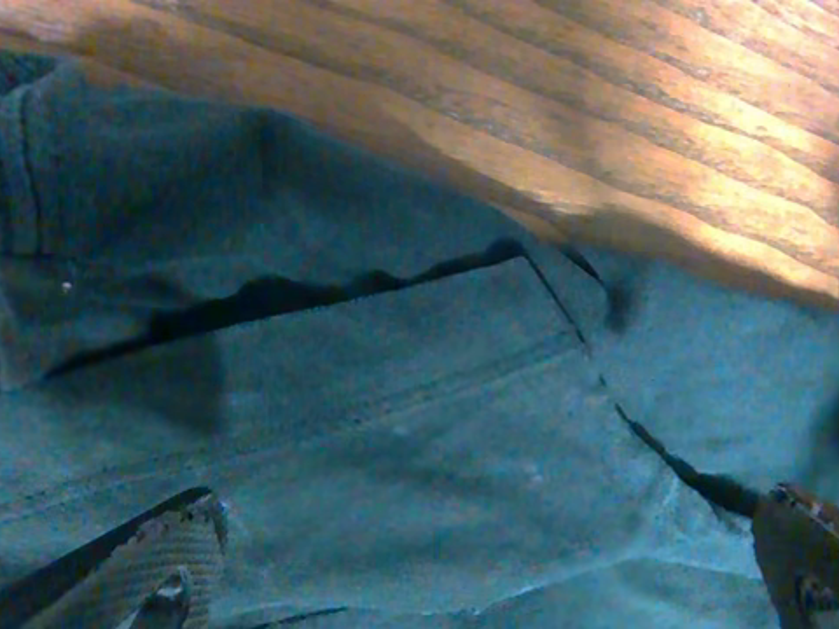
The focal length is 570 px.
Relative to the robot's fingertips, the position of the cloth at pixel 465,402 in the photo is higher.
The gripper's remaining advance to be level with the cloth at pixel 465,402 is 4 cm.
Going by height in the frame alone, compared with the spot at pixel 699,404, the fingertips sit lower.
